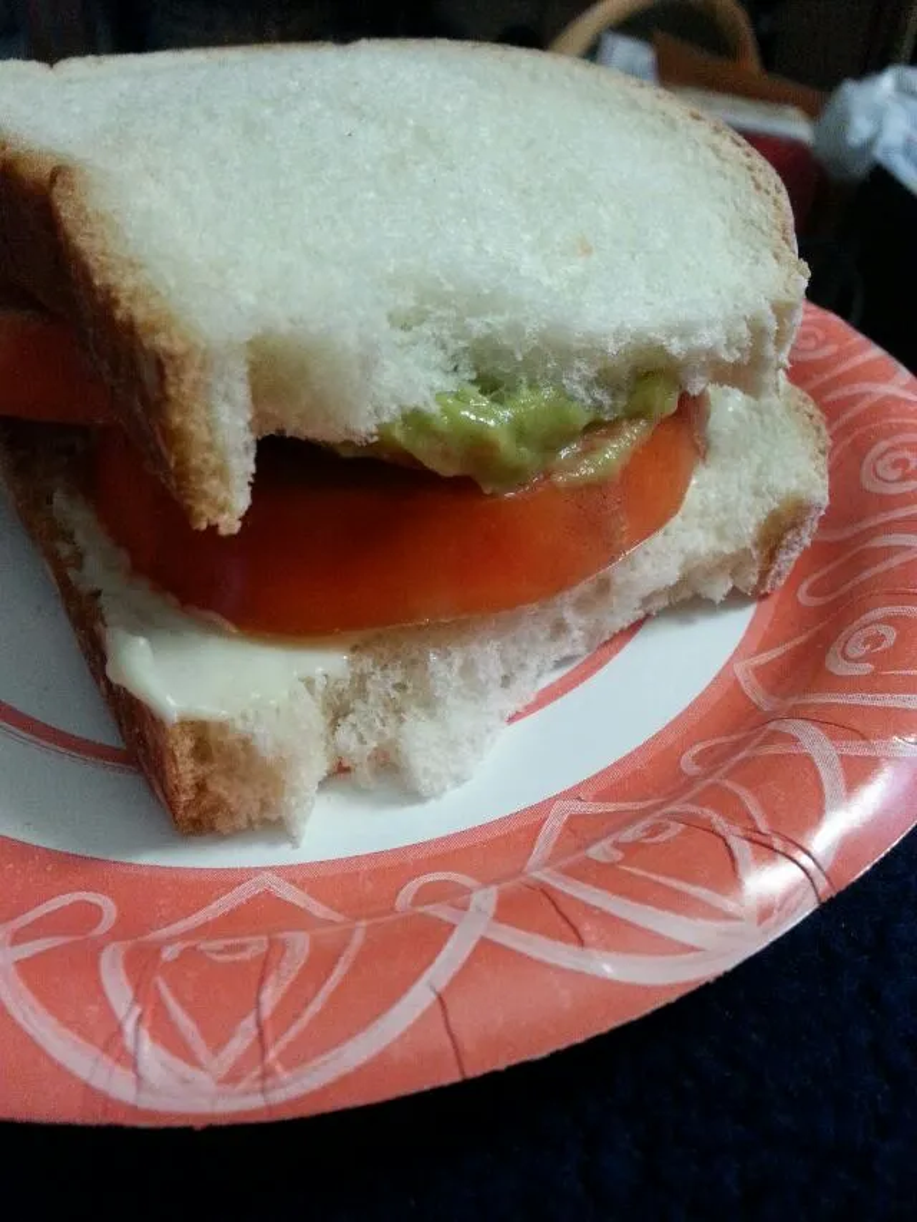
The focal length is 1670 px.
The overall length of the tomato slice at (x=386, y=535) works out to 7.0 centimeters.
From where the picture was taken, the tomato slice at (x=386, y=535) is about 21.0 centimeters away.
